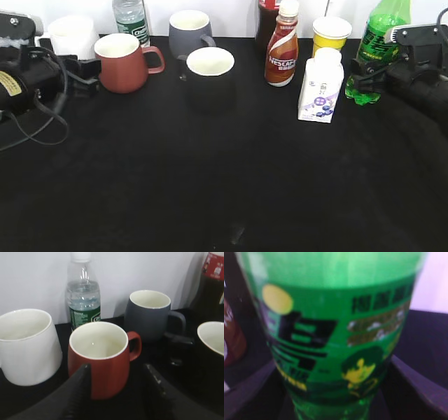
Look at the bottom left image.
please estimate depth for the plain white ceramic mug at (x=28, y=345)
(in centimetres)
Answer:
Its depth is about 22 centimetres.
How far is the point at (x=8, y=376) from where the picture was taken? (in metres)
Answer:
Roughly 0.24 metres from the viewpoint.
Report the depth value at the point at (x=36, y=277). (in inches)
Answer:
Looks like 13 inches.
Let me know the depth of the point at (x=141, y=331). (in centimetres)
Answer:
I'd say 32 centimetres.
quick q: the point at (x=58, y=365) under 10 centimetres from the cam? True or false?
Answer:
False.
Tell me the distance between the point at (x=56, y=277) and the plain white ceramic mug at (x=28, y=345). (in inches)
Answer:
approx 6 inches
